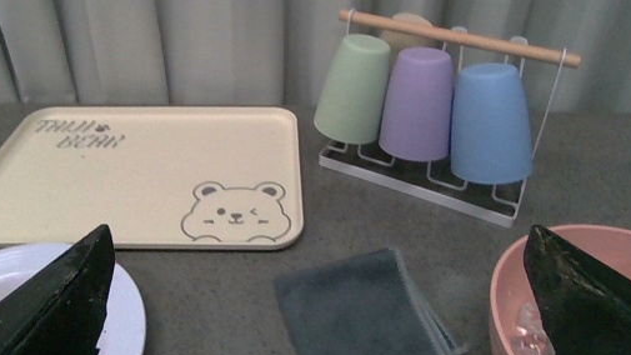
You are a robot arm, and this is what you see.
alignment move for the plate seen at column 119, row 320 (inches)?
Answer:
5.1 inches to the left and 10.3 inches down
How much reach is still needed along the approach axis to get level with the plate (inches)?
Answer:
about 7.4 inches
